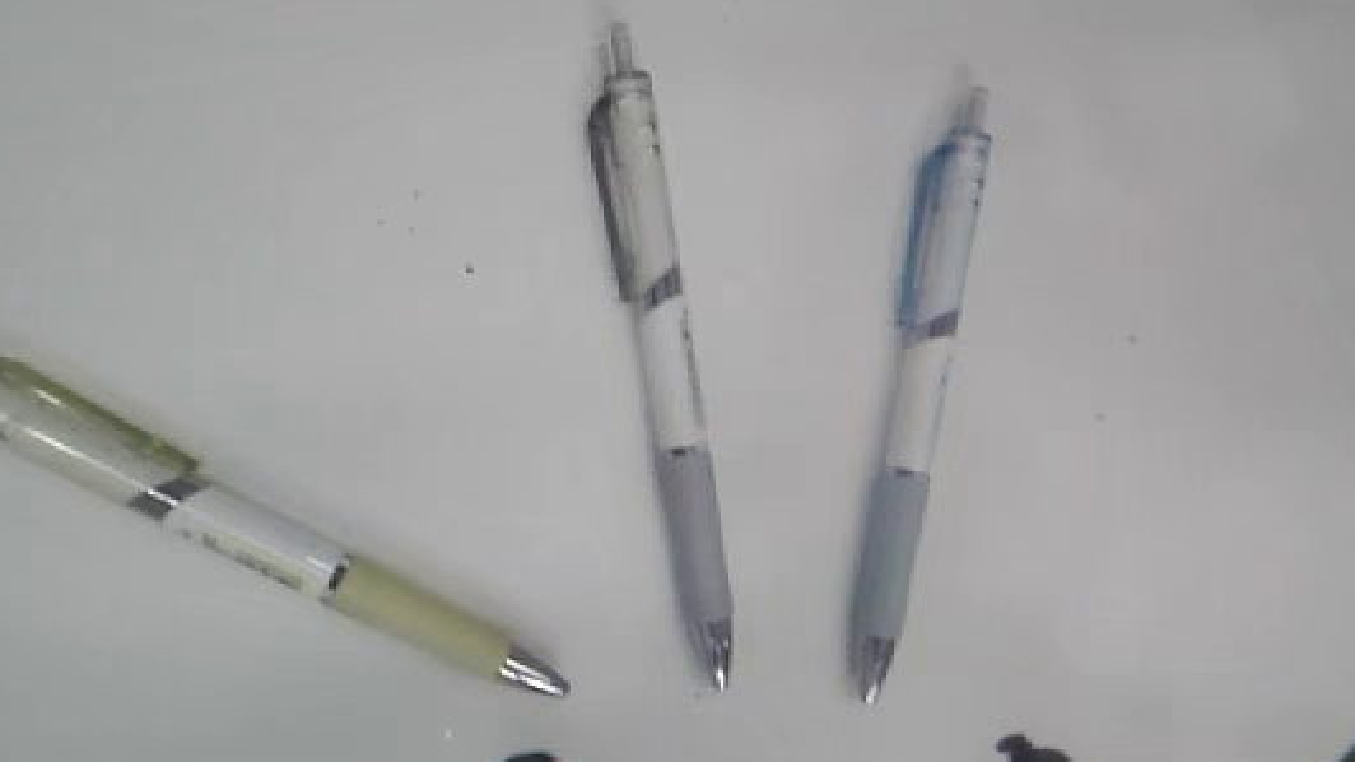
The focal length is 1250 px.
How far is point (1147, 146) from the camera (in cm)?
32.6
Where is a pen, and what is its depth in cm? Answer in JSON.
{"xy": [625, 146], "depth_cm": 28.4}
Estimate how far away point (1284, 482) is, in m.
0.339
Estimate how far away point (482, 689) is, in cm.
28.0
